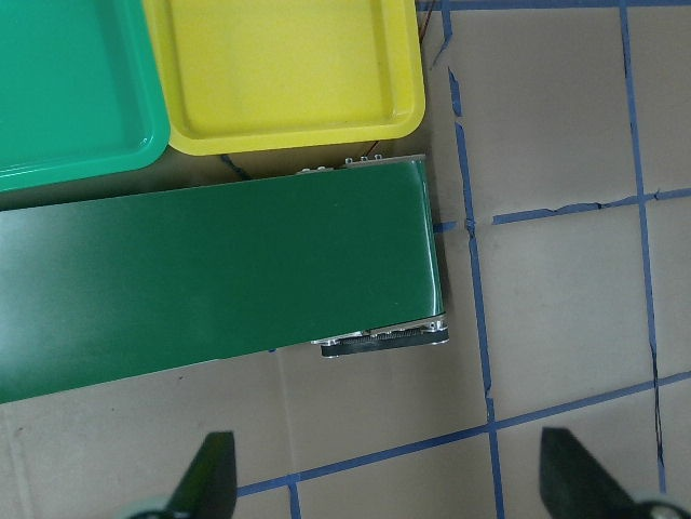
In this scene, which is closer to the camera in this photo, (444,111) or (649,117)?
(444,111)

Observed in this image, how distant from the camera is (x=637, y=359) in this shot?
638 mm

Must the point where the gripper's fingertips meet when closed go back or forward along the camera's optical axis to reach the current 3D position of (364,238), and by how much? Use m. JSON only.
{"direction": "forward", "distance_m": 0.300}

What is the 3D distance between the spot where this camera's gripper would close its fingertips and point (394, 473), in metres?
0.439

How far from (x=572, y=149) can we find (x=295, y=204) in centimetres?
35.9

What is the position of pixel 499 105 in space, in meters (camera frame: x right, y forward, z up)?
(0.168, 0.567, 0.171)

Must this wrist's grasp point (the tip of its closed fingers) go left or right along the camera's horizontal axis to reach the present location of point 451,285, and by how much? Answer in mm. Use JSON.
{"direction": "right", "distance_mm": 102}

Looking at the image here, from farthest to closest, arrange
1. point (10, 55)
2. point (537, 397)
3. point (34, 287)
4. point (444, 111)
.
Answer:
1. point (537, 397)
2. point (444, 111)
3. point (10, 55)
4. point (34, 287)

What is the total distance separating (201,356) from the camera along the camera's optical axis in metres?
0.427

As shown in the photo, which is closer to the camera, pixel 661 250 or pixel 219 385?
pixel 219 385

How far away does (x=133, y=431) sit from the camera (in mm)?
483

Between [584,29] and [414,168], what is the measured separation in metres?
0.312

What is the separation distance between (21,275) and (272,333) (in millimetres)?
203

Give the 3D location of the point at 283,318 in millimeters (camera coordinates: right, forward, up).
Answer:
(-61, 444, -55)

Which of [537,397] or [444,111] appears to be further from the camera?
[537,397]

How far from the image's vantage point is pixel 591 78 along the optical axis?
598mm

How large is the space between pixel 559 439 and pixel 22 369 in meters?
0.409

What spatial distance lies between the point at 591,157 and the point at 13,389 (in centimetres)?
63.6

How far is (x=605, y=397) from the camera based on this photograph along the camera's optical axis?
62.9 centimetres

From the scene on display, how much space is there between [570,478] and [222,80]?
0.462 meters

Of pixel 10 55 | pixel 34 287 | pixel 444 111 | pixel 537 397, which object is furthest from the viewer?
pixel 537 397

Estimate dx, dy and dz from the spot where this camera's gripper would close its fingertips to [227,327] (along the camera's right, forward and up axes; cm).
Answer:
(-11.9, 27.2, -0.1)

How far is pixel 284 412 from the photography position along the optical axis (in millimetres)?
521

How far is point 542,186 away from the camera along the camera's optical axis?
58.8 cm

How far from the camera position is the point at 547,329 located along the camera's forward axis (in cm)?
60.0

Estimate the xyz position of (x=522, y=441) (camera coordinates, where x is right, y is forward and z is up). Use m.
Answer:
(0.204, 0.599, -0.223)

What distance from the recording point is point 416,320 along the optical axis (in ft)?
1.576
